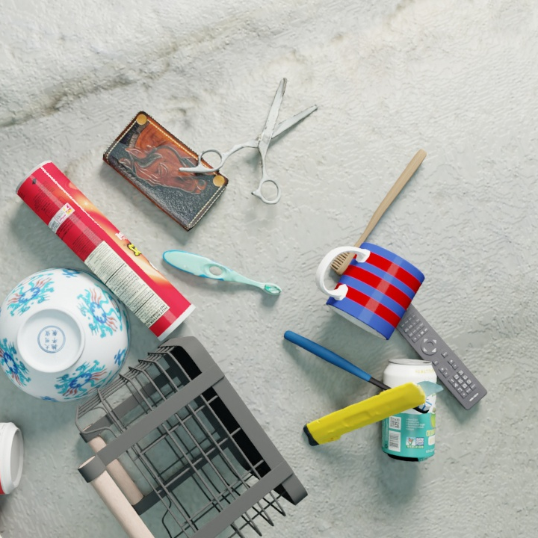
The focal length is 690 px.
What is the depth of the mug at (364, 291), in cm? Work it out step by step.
Edges: (321, 260), (406, 311)
Real span across the view ≈ 10.3 cm
Apparent span = √((406 - 321)² + (311 - 260)²) = 99 px
Distance = focal length × real span / apparent span = 690 × 10.3 / 99 = 71.8 cm
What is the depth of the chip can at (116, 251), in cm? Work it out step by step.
Edges: (29, 173), (179, 326)
Real span across the view ≈ 22.2 cm
Apparent span = √((179 - 29)² + (326 - 173)²) = 214 px
Distance = focal length × real span / apparent span = 690 × 22.2 / 214 = 71.6 cm
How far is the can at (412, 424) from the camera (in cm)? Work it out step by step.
Edges: (410, 359), (408, 460)
Real span across the view ≈ 10.8 cm
Apparent span = √((410 - 408)² + (460 - 359)²) = 101 px
Distance = focal length × real span / apparent span = 690 × 10.8 / 101 = 73.8 cm
